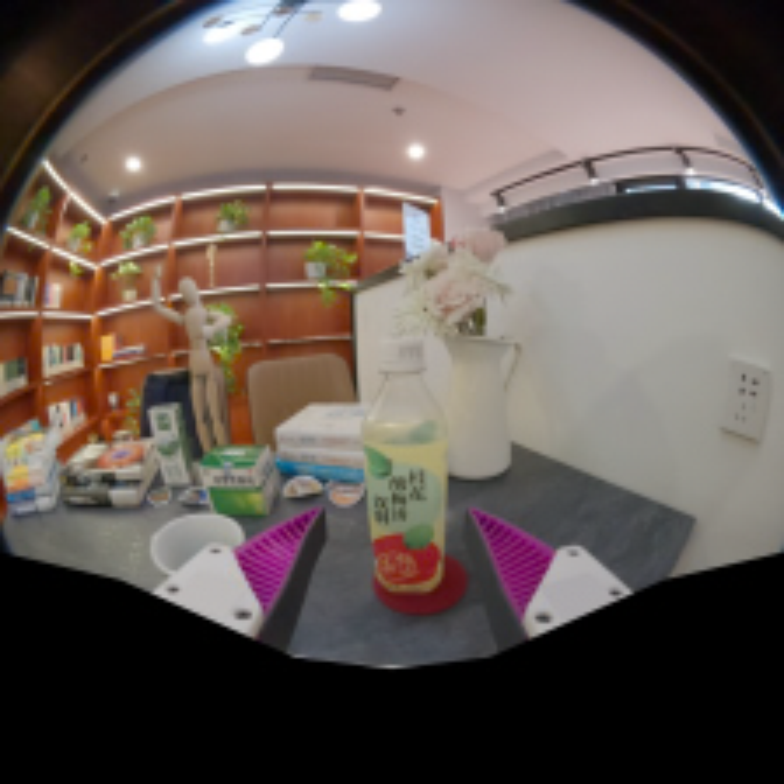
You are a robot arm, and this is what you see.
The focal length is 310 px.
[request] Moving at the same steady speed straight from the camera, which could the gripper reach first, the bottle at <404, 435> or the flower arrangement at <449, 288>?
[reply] the bottle
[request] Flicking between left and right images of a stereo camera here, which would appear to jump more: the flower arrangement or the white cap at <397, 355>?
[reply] the white cap
